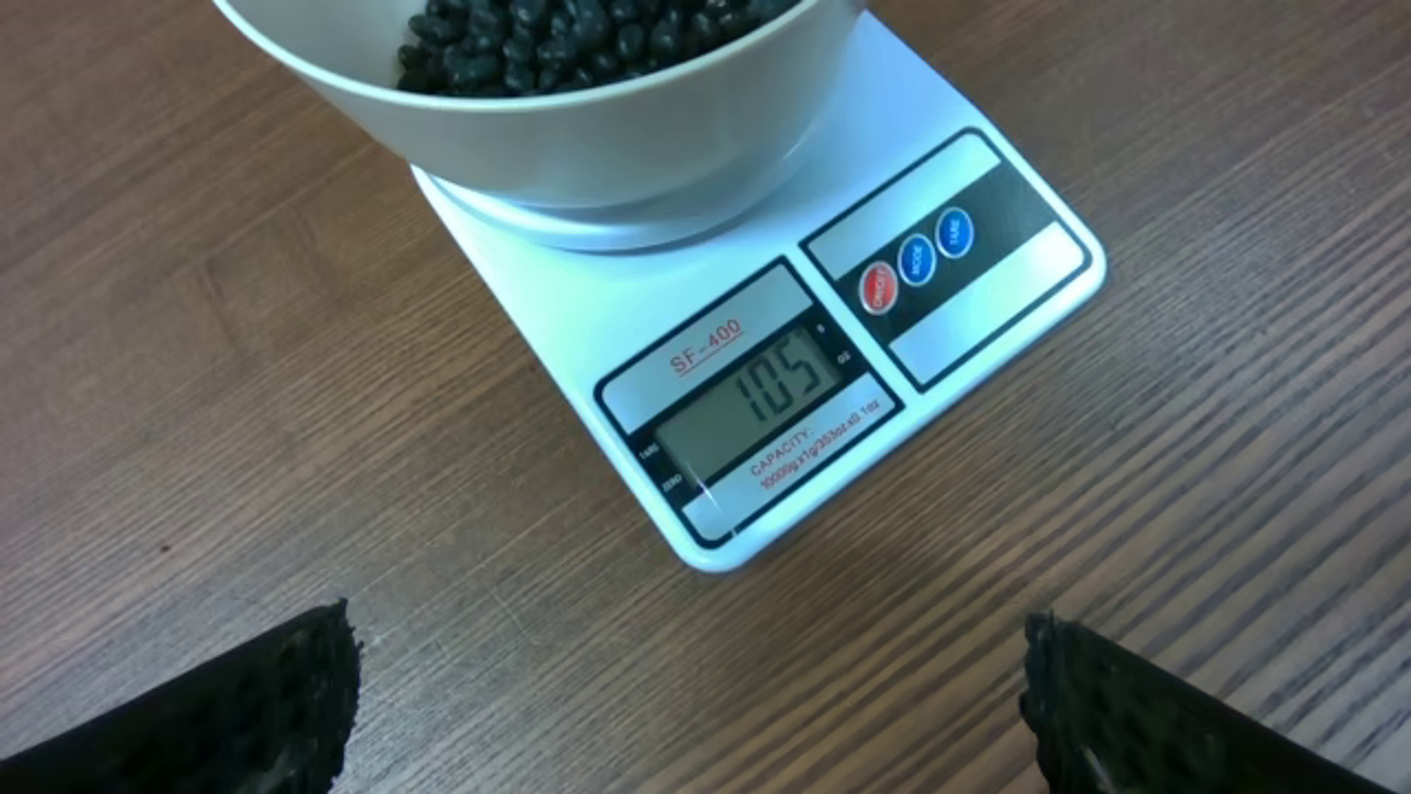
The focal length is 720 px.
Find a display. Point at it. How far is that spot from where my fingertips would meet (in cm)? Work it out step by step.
Where the fingertips would meet: at (702, 652), depth: about 9.5 cm
Display: at (781, 378), depth: about 19.8 cm
Forward = object depth - fingertip depth = 19.8 - 9.5 = 10.3 cm
Right of the fingertips: about 2.1 cm
Down from the fingertips: about -3.9 cm
Distance = sqrt(forward^2 + right^2 + down^2) = sqrt(10.3^2 + 2.1^2 + (-3.9)^2) = 11.2 cm
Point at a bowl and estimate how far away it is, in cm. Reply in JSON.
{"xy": [614, 144], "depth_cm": 14.5}
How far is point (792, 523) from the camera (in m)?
0.190
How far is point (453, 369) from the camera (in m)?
0.228
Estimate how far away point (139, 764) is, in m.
0.061
